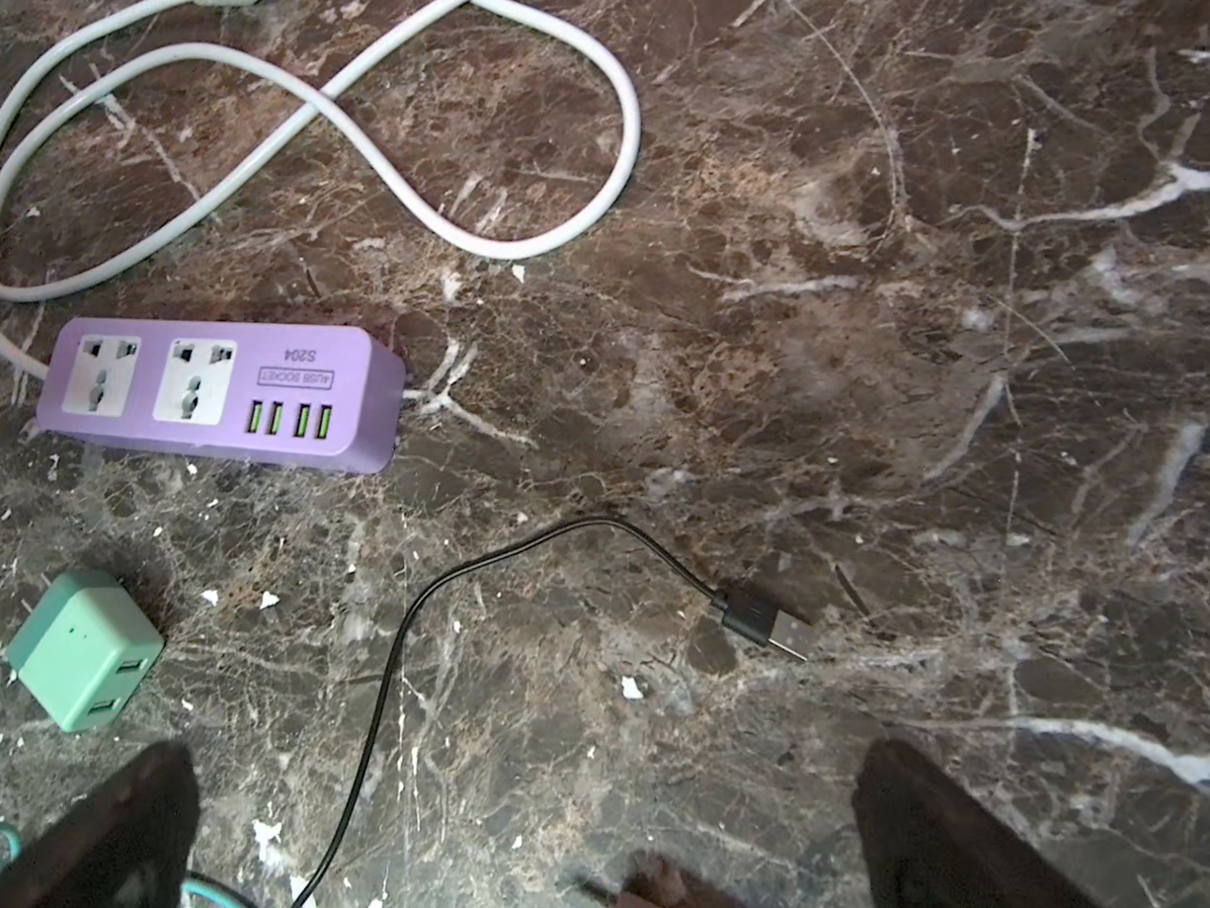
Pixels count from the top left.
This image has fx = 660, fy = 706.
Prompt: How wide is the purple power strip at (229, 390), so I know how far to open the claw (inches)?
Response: 2.0 in

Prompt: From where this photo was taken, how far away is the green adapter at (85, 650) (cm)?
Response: 26.1 cm

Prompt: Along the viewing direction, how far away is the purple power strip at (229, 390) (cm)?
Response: 26.8 cm

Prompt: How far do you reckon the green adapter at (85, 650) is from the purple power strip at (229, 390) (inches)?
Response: 4.3 in

